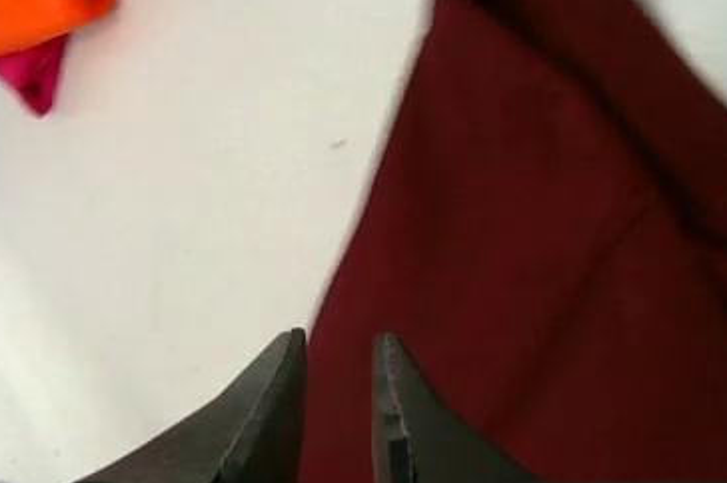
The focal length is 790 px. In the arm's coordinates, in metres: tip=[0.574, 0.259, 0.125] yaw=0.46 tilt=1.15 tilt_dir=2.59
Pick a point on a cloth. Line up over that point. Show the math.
Cloth: pixel (648, 300)
Where the gripper would land: (615, 325)
Offset right in the image ~ 0.009 m
Offset up in the image ~ 0.007 m
Image right, in the arm's axes = (cos(yaw), sin(yaw)) = (cos(0.46), sin(0.46)) = (0.896, 0.444)
Image up, in the arm's axes = (-sin(yaw), cos(yaw)) = (-0.444, 0.896)
Move = offset right * image right + offset up * image up = 0.009 * (0.896, 0.444) + 0.007 * (-0.444, 0.896) = (0.005, 0.010) m
Goal = tip + move = (0.574, 0.259) + (0.005, 0.010) = (0.579, 0.269) m
Distance to move = sqrt(0.005**2 + 0.010**2) = 0.011 m
Lined up to begin with (within 0.02 m)? 0.011 < 0.02, so yes
